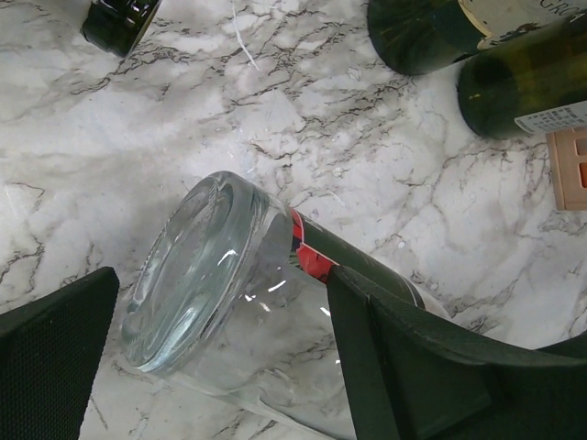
Prompt: The dark bottle at <111, 22> — how far ahead of the fingertips along the approach axis? (Unit: millimetres) Tell me briefly.
Response: Still 48 mm.

Prompt: how far ahead along the gripper direction is the white label at <575, 115>
(Unit: millimetres) Answer in a sentence.
Response: It's 128 mm.

Prompt: To grab the white label at <575, 115>, do I steer left or right? Tell me briefly.
Response: Right, that's it.

Prompt: How far must I translate sideways so my jaws align with the dark bottle at <111, 22>? (Unit: millimetres) Tell me briefly.
Response: Just about 33 mm to the left.

